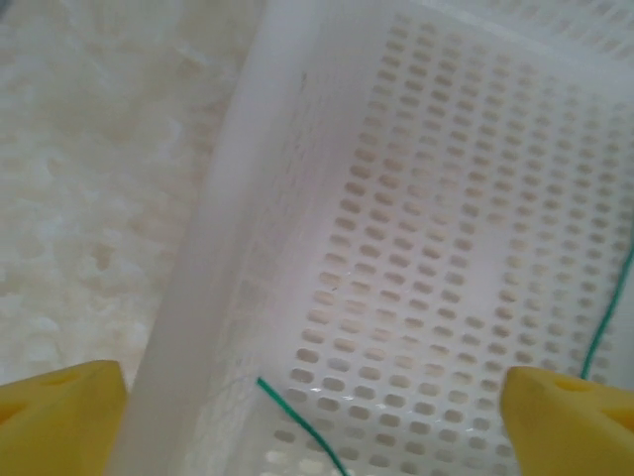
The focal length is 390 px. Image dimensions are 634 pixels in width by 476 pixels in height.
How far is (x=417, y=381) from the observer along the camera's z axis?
20.8 centimetres

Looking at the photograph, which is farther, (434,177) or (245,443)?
(434,177)

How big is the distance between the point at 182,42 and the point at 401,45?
126 mm

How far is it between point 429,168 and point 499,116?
5.5 centimetres

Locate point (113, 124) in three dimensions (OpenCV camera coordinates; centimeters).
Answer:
(-10.9, -6.4, 21.3)

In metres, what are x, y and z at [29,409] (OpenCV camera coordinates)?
(-0.050, 0.030, 0.069)

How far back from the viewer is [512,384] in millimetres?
91

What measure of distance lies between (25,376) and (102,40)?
7.29 inches

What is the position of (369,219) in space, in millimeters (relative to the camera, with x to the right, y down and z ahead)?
(32, -12, 214)

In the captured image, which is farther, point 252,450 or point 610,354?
point 610,354

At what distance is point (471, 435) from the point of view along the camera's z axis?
20.9cm

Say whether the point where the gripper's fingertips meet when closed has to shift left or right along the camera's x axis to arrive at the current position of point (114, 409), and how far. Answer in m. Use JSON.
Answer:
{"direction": "left", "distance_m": 0.047}

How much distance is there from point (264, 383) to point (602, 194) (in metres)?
0.224

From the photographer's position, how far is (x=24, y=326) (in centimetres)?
19.7

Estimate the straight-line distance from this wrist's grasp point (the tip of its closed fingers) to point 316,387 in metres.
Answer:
0.117

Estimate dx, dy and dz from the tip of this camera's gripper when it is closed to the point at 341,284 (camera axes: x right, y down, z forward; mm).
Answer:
(16, -11, 116)

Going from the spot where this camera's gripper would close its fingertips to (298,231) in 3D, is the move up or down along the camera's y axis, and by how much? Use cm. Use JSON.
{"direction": "up", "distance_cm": 3.9}

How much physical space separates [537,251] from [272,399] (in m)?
0.169

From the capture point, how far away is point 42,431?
0.222 ft

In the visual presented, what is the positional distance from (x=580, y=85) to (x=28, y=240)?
325 millimetres

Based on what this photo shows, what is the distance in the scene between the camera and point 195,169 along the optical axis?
213 mm

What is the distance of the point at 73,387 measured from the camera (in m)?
0.077

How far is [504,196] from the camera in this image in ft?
0.733

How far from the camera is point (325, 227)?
0.211 m
